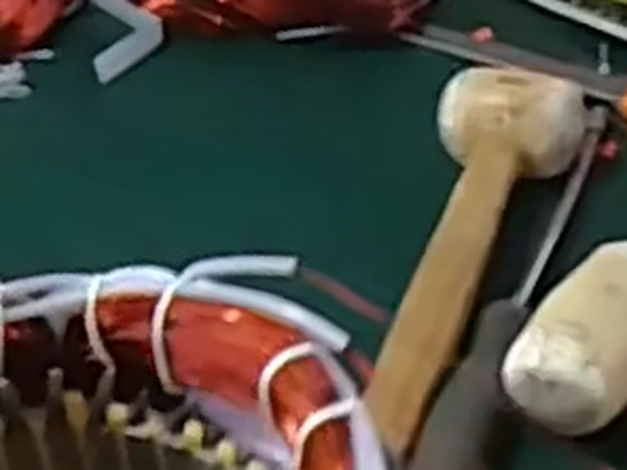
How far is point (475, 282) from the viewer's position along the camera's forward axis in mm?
507

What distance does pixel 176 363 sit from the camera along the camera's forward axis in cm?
27.7

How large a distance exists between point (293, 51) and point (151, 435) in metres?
0.41

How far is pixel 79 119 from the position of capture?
630mm

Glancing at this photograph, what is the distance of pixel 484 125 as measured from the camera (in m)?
0.56

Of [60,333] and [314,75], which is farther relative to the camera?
[314,75]

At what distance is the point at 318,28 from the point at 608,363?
30.3 cm

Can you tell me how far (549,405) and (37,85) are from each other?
32.8 cm

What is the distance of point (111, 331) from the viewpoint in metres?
0.28

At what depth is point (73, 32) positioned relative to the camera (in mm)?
693

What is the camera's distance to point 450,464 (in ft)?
1.43

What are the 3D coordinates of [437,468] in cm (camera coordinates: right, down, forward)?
(4.1, 7.7, 43.5)

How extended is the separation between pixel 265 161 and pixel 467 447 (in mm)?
207

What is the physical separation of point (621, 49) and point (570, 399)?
28.2 cm

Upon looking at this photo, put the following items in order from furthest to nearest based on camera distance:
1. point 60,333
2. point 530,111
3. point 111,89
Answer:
point 111,89
point 530,111
point 60,333

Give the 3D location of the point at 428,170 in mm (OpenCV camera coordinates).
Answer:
(52, -29, 601)

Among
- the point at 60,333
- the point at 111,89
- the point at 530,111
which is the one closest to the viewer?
the point at 60,333

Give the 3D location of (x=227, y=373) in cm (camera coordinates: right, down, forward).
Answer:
(-1.7, 2.8, 27.2)

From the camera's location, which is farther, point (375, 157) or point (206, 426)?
point (375, 157)

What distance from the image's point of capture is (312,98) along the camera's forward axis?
0.65 meters

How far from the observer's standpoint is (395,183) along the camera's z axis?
1.957 ft

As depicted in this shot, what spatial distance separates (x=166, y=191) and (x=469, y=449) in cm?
20.7

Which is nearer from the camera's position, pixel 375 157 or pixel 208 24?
pixel 375 157
